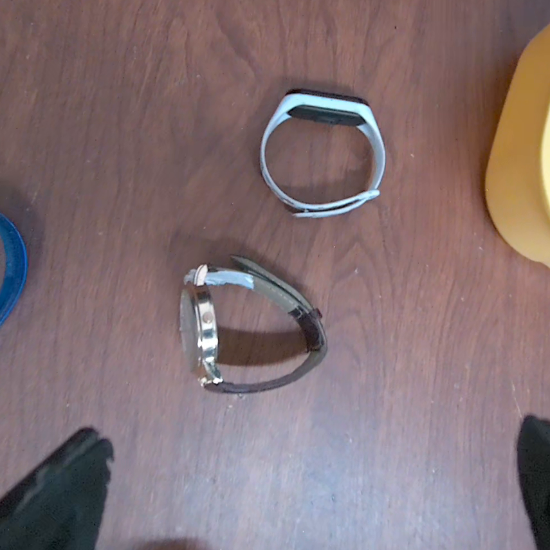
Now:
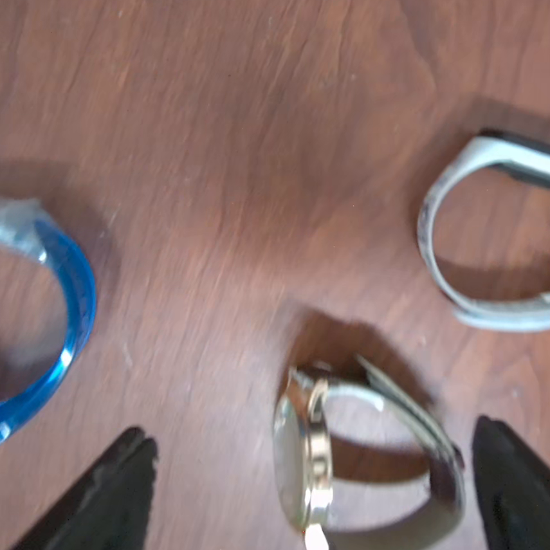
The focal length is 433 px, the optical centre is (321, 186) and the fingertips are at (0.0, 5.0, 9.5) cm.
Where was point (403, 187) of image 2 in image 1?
[246, 142]
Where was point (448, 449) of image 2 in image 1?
[308, 307]
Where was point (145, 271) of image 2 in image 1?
[64, 230]
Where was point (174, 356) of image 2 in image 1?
[94, 291]
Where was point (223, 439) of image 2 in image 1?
[143, 350]
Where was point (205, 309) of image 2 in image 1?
[115, 251]
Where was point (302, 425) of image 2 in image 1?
[192, 299]
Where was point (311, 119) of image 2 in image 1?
[173, 106]
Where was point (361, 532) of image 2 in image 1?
[258, 388]
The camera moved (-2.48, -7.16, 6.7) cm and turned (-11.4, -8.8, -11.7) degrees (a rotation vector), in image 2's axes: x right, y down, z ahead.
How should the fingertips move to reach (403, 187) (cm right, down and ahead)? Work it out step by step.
Match in image 1: (246, 142)
Lens distortion: small
Corrected for the turn = (246, 142) rotated by (11.4, 8.8, 11.7) degrees = (331, 45)
Parallax in y = 45 - 187 = -142 px
Pixels from centre = 45 - 186 = -141 px
Depth = (focal length · move down - pixels from centre · move ahead) / parallax = (433 · (-7.16) - (-141) · 6.7) / (-142) = (-3100.28 - (-944.7)) / (-142) = -2155.58 / (-142) = 15.2 cm
Right of the camera = (x - centre x) · depth / focal length = (403 - 321) · 15.2 / 433 = 2.9 cm
Down from the camera = (y - centre y) · depth / focal length = (187 - 186) · 15.2 / 433 = 0.0 cm
Offset = (right, down, depth) - fingertips = (2.9, 0.0, 15.2) - (0.0, 5.0, 9.5) = (2.9, -5.0, 5.7) cm
Between the fingers? no
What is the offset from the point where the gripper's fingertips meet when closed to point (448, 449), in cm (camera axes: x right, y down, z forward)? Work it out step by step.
Match in image 1: (308, 307)
Lens distortion: small
Corrected for the turn = (308, 307) rotated by (11.4, 8.8, 11.7) degrees = (359, 220)
Parallax in y = 220 - 449 = -229 px
Pixels from centre = 220 - 186 = 34 px
Depth = (focal length · move down - pixels from centre · move ahead) / parallax = (433 · (-7.16) - 34 · 6.7) / (-229) = (-3100.28 - 227.8) / (-229) = -3328.08 / (-229) = 14.5 cm
Right of the camera ≈ 4.3 cm
Down from the camera ≈ 8.2 cm
Offset = (right, down, depth) - fingertips = (4.3, 8.2, 14.5) - (0.0, 5.0, 9.5) = (4.3, 3.2, 5.0) cm
Between the fingers? no
